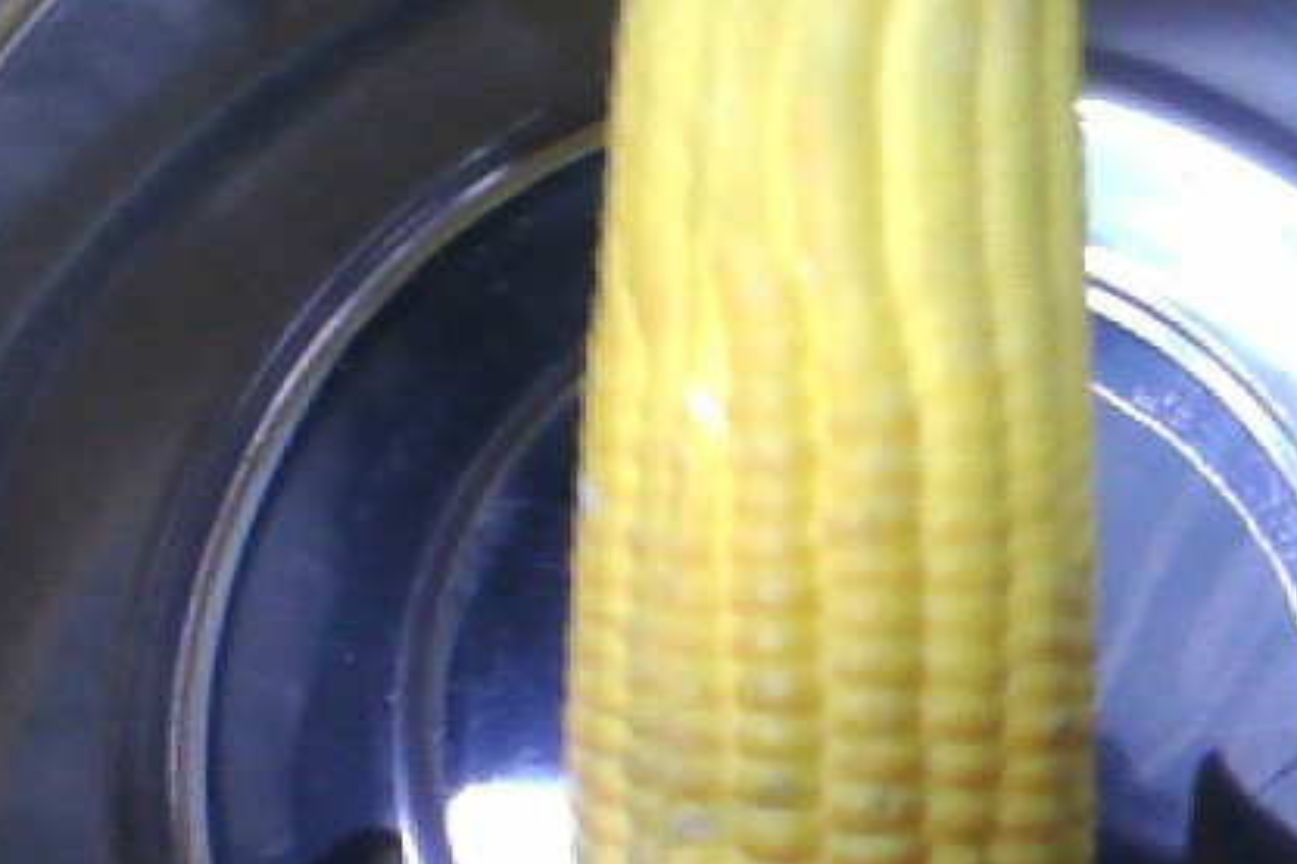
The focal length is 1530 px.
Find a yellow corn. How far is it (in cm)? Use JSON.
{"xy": [834, 637], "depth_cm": 10.2}
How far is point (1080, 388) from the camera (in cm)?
11.3
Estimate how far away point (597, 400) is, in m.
0.114
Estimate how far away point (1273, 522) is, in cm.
20.3
